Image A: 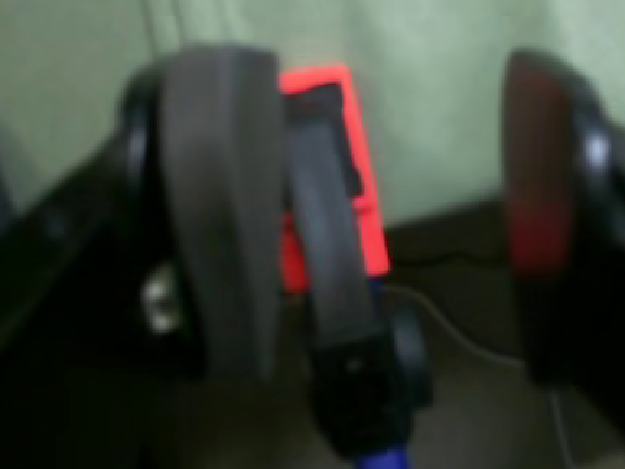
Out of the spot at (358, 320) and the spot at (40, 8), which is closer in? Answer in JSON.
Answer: {"answer": "spot at (358, 320)"}
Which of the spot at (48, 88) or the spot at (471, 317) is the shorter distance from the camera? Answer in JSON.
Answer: {"answer": "spot at (48, 88)"}
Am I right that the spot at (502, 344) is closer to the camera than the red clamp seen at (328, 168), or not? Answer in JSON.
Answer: {"answer": false}
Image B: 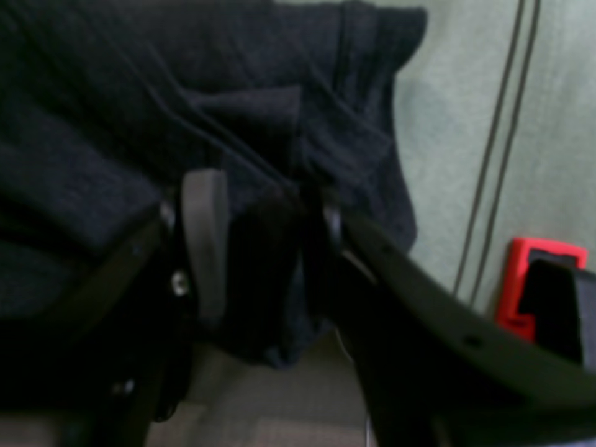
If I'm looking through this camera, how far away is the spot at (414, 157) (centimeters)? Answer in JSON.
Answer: {"answer_cm": 15.9}
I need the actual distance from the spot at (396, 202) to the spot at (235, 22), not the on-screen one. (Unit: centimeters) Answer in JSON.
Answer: {"answer_cm": 9.3}
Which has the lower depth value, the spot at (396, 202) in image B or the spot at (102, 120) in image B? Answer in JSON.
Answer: {"answer": "spot at (102, 120) in image B"}
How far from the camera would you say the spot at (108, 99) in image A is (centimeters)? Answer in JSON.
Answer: {"answer_cm": 20.3}
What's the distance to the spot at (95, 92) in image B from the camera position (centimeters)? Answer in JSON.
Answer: {"answer_cm": 10.2}
